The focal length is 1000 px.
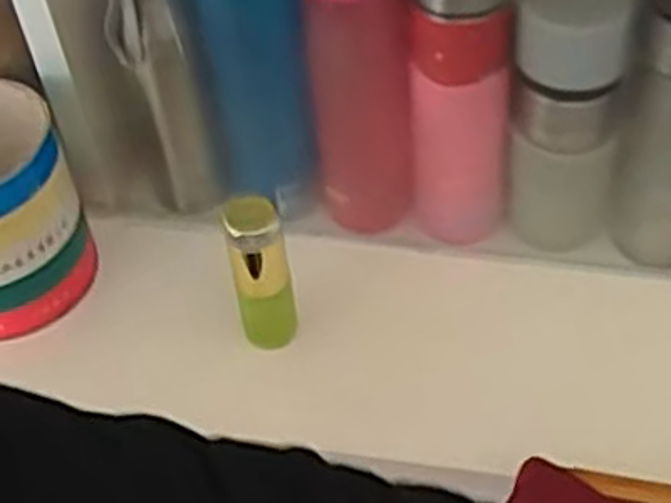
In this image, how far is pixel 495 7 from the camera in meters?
0.572

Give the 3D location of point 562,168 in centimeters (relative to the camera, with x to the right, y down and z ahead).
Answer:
(15.1, -5.5, 64.7)

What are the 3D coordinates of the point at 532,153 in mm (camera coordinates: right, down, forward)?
(130, -65, 646)

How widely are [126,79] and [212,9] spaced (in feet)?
0.280

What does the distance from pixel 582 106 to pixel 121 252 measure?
333mm

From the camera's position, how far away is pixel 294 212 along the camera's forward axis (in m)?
0.706

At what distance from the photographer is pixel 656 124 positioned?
1.984 ft

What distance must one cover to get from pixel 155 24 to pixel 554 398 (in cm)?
34.6

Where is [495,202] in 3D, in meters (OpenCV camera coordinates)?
(0.113, -0.035, 0.690)

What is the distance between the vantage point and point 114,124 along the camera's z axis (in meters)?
0.690

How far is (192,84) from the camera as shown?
25.96 inches

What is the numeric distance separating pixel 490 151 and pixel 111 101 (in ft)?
0.824

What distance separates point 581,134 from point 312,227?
20.0 cm

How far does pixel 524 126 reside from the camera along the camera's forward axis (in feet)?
2.072

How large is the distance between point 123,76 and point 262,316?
17.7cm

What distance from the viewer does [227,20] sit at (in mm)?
607

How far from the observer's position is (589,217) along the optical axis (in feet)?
2.201

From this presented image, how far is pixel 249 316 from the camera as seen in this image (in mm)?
630
